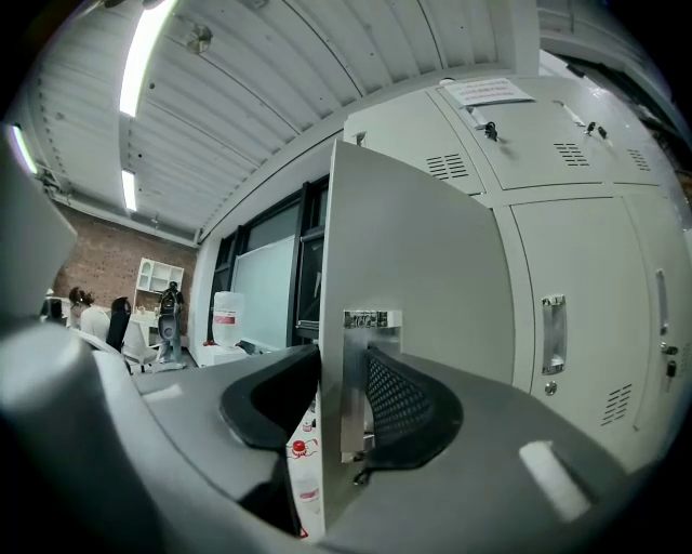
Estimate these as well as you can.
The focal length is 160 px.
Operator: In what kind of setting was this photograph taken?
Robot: An indoor office or workspace
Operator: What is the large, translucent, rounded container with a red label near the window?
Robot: It is a large water bottle of the kind used on a water dispenser.
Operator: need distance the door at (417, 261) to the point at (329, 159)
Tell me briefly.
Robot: Around 169.8 cm.
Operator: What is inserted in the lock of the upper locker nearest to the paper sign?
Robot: A key
